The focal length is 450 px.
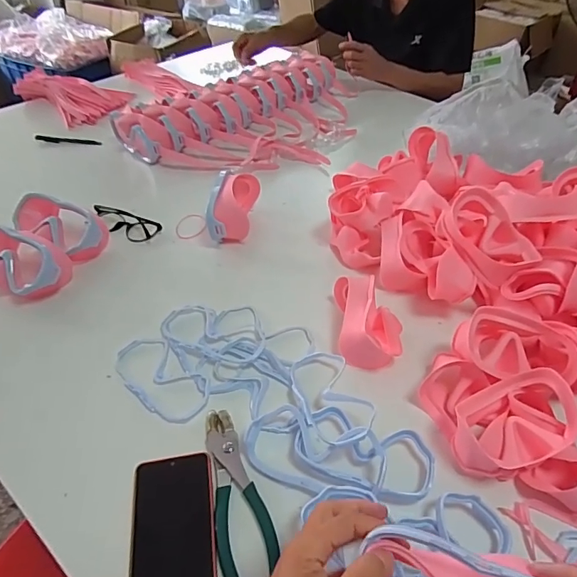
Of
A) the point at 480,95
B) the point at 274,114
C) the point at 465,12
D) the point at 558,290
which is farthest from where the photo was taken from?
the point at 465,12

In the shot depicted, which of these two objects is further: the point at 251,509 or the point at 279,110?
the point at 279,110

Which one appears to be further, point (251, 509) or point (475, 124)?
point (475, 124)

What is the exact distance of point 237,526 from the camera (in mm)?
439

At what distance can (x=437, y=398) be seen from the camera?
0.534 metres

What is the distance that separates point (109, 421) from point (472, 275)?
564 millimetres

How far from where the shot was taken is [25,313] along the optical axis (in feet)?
2.240

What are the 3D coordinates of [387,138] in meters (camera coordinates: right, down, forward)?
(0.273, -0.410, 1.238)

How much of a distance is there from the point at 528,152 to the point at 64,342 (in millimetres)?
916

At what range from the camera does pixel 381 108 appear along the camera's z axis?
49.45 inches

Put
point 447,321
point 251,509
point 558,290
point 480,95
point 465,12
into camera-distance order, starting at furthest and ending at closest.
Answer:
point 465,12 > point 480,95 > point 447,321 > point 558,290 > point 251,509

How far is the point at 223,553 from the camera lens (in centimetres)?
41.6

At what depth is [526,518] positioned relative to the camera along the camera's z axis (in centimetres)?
42.6

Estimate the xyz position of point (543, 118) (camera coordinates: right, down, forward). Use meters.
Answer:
(0.504, -0.335, 0.875)

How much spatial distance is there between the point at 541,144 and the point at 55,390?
0.967m

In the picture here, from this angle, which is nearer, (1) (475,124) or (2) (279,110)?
(1) (475,124)

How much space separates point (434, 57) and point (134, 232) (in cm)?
104.2

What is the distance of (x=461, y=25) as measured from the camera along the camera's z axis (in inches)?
48.88

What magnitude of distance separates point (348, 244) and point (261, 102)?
536mm

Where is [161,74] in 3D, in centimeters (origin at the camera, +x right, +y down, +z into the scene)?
(-34.4, -58.4, 128.3)

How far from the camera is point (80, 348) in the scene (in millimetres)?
689

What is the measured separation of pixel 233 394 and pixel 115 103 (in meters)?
0.909

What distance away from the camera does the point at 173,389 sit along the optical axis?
556 mm
